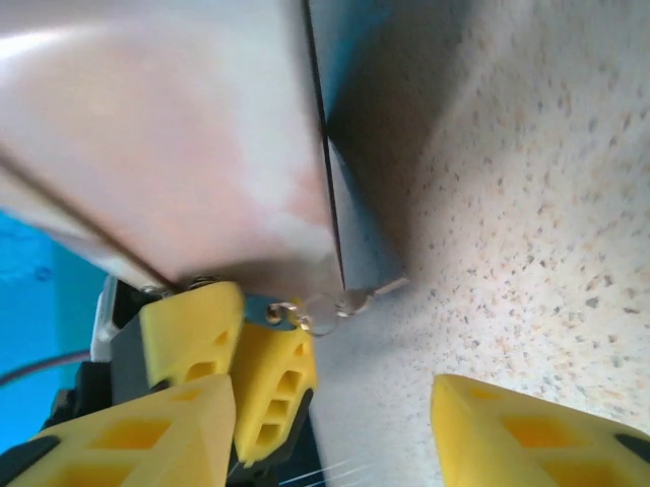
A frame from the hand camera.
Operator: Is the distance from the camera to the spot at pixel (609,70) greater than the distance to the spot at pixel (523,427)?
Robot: yes
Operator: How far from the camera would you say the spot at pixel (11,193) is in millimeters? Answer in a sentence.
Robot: In camera coordinates, the spot at pixel (11,193) has a depth of 96 mm.
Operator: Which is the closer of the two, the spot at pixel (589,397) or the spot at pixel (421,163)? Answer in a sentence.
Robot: In the comparison between the spot at pixel (589,397) and the spot at pixel (421,163), the closer to the camera is the spot at pixel (589,397).
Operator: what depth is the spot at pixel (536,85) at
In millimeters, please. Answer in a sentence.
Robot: Measured from the camera, the spot at pixel (536,85) is 130 mm away.
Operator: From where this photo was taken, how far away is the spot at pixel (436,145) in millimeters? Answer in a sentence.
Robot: Relative to the camera, the spot at pixel (436,145) sits at a depth of 191 mm.
